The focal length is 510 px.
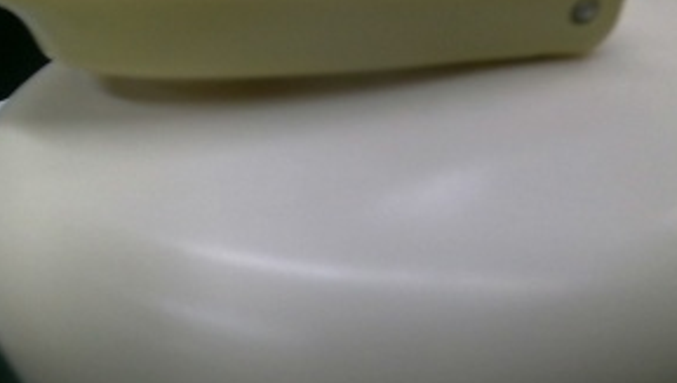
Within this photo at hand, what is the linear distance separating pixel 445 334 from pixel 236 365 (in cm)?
1.8

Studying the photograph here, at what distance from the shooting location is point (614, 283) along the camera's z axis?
0.148ft

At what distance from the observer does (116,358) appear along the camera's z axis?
0.046 metres

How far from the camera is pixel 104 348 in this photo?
4.6cm

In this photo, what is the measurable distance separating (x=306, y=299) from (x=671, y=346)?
31mm

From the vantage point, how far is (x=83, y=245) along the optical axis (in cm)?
5.1

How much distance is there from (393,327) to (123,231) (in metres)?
0.028

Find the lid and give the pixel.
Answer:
[400,271]

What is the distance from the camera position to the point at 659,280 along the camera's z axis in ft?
0.149

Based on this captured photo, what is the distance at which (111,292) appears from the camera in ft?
0.156

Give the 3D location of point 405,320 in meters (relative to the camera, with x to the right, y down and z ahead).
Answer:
(0.006, 0.011, 0.043)

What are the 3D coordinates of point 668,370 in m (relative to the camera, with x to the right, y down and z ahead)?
(0.028, 0.015, 0.043)

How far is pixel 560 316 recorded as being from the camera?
0.043 metres

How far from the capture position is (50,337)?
0.049m

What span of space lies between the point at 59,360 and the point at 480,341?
0.039 metres
